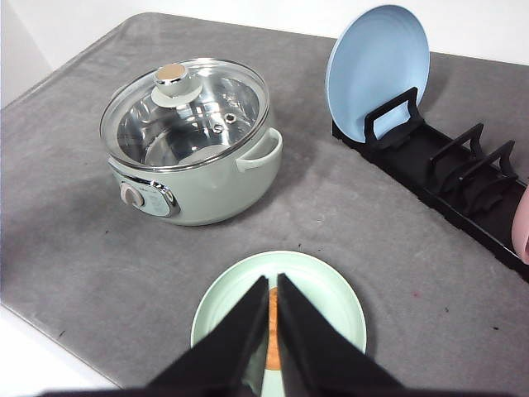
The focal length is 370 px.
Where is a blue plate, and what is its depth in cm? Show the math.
Position in the image: (378, 59)
Edge pixels: (328, 103), (424, 34)
Apparent size = √((424 − 328)² + (103 − 34)²) = 118 px
True size ≈ 18.7 cm
Depth = focal length × true size / apparent size = 370 × 18.7 / 118 = 58.6 cm
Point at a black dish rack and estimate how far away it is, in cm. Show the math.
Position in the image: (489, 196)
Edge pixels: (428, 205), (480, 136)
Apparent size = √((480 − 428)² + (205 − 136)²) = 86 px
True size ≈ 12.3 cm
Depth = focal length × true size / apparent size = 370 × 12.3 / 86 = 52.9 cm
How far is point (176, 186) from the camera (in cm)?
47.3
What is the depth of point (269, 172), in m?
0.526
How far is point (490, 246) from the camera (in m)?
0.474
